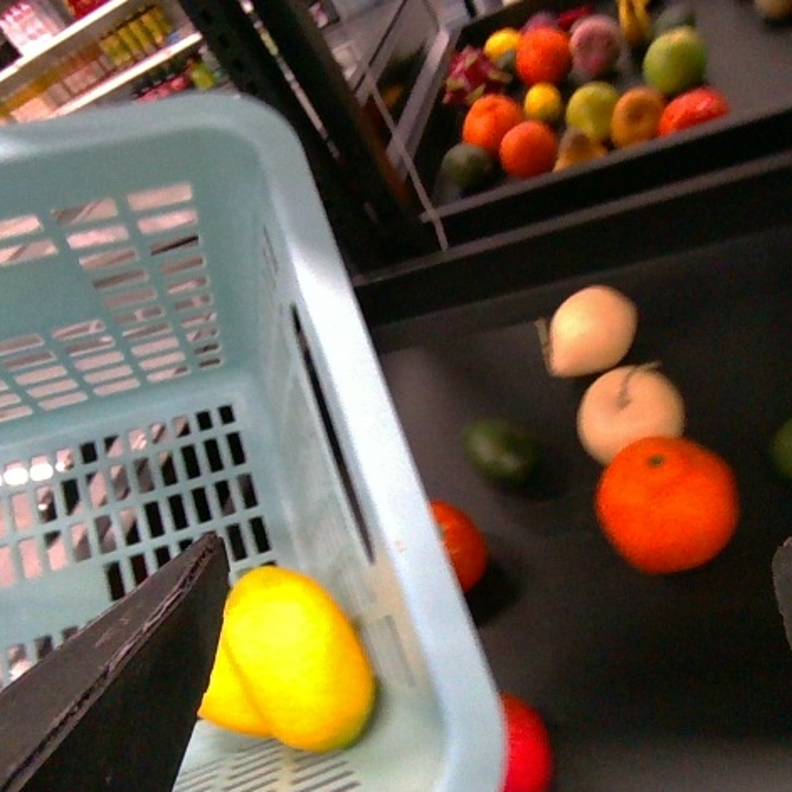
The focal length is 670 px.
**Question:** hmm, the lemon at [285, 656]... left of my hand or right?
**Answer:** Left.

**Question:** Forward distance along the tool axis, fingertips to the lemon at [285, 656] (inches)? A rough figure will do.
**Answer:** ~5in.

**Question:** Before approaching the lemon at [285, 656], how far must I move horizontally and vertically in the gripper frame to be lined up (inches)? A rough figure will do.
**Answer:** Left by 3in and down by 6in.

